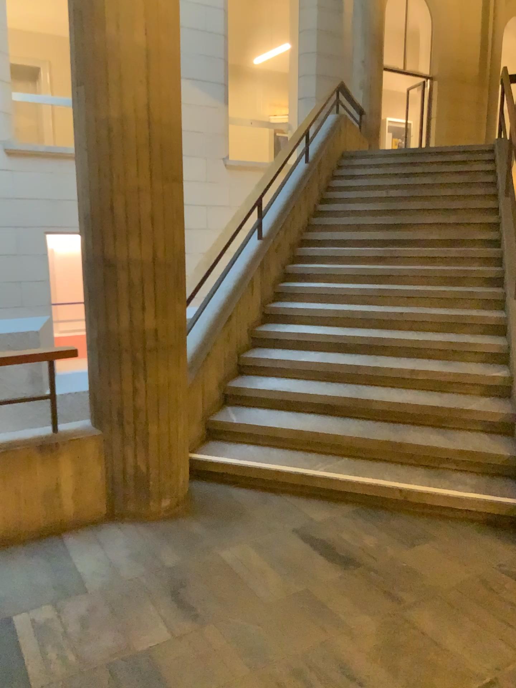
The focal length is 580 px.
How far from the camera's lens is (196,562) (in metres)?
2.70

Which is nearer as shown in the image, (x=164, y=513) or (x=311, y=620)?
(x=311, y=620)

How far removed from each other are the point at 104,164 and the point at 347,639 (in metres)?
2.34

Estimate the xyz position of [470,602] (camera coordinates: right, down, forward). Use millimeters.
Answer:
(892, 1110, 2404)

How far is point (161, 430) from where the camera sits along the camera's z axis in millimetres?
3068

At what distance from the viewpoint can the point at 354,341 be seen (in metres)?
4.44

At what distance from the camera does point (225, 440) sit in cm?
378

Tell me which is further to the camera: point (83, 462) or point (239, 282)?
point (239, 282)

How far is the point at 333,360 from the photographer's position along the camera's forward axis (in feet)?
14.1

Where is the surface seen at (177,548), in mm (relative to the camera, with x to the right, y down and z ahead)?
(-390, 1040, 2822)

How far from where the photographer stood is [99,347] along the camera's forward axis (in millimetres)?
3004

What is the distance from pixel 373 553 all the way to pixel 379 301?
2467mm

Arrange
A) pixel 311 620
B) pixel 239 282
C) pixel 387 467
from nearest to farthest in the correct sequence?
pixel 311 620 → pixel 387 467 → pixel 239 282

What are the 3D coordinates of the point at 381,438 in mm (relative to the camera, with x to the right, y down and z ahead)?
(792, 645, 3650)

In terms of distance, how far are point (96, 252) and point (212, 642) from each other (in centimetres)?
184

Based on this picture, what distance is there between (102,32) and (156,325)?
1404 millimetres

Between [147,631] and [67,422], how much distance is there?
1306 millimetres

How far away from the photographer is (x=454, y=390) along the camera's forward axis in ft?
12.8

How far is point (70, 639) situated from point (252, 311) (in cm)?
289

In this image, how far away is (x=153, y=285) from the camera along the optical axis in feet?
9.59

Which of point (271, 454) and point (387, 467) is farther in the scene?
point (271, 454)

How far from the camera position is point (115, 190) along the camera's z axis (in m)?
2.81

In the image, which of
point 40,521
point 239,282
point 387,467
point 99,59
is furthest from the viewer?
point 239,282
